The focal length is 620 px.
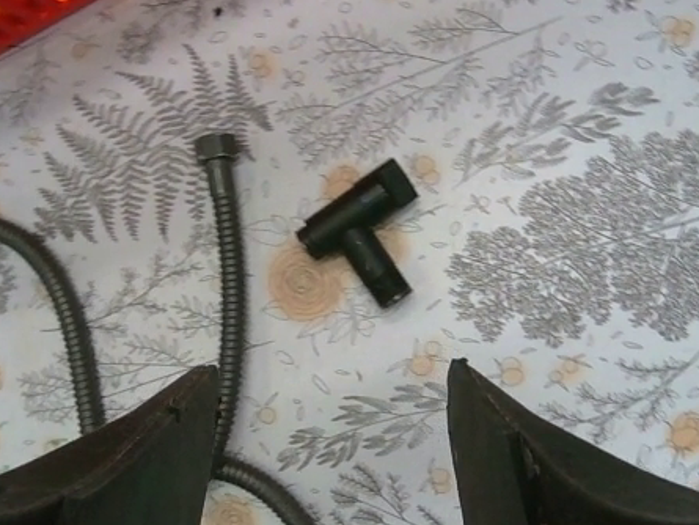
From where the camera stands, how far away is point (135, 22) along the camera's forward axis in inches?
14.10

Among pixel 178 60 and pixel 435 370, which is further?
pixel 178 60

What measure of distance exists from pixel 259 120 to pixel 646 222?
8.34 inches

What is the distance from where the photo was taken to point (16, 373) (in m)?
0.355

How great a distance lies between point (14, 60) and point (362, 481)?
316 mm

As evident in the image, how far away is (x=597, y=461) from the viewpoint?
89 millimetres

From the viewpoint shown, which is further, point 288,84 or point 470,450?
point 288,84

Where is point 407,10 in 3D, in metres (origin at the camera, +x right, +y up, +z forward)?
(0.031, 0.135, 0.340)

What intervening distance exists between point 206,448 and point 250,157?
23.7cm

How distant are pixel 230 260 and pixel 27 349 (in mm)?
136

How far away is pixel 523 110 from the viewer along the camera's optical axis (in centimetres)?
33.0

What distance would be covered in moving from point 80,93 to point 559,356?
12.04 inches

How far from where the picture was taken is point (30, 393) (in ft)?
1.161

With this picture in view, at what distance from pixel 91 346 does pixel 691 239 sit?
331mm

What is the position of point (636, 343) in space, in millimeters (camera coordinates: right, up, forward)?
(148, -42, 317)

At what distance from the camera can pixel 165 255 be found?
349 millimetres

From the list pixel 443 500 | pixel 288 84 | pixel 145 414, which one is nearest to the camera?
pixel 145 414

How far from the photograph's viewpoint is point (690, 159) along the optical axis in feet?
1.048

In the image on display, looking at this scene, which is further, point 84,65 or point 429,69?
point 84,65

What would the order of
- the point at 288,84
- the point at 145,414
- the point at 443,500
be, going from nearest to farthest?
the point at 145,414 → the point at 443,500 → the point at 288,84

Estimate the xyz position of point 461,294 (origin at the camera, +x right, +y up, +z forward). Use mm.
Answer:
(59, -17, 329)

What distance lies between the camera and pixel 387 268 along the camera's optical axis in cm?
31.5

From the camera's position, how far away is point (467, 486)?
12.5 centimetres
